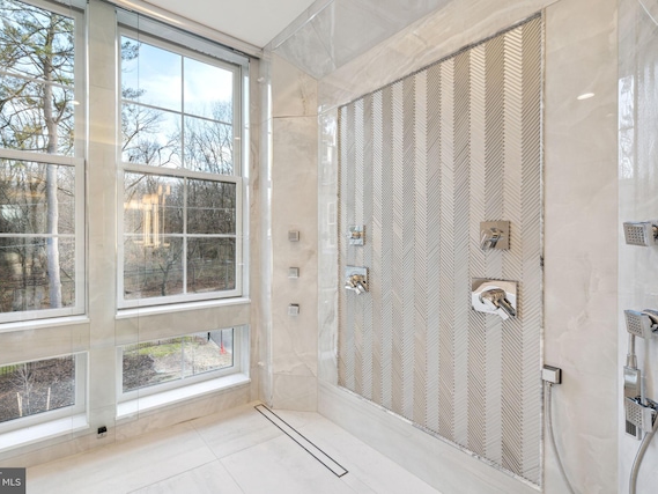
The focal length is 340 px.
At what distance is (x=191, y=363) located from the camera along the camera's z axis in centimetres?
260

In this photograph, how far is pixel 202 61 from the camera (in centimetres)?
253

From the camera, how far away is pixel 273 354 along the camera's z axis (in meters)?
2.70

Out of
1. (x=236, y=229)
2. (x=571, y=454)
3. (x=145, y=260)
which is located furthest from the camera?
(x=236, y=229)

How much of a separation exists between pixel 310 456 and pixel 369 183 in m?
1.79

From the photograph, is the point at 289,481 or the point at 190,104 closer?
the point at 289,481

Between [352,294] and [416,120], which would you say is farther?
[352,294]

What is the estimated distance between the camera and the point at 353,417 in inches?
93.0

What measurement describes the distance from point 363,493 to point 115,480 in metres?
1.38

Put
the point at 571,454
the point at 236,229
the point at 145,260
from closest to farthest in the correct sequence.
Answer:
the point at 571,454 → the point at 145,260 → the point at 236,229

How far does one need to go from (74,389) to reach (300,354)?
4.94 feet

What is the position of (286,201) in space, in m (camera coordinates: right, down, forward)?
(-0.35, -0.36, 2.67)

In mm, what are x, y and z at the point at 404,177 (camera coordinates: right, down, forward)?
(444, -414, 2026)

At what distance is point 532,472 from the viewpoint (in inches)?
60.0

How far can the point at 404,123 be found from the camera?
2024 mm

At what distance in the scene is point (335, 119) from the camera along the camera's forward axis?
8.13 ft

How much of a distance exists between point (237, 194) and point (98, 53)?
1.24m

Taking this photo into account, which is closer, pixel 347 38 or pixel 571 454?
pixel 571 454

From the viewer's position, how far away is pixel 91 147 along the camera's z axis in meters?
2.04

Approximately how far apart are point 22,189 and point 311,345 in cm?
211

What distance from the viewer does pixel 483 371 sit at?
66.2 inches

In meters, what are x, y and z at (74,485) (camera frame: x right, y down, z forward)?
(-1.39, 1.29, 1.77)

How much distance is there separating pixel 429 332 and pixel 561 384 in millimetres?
630
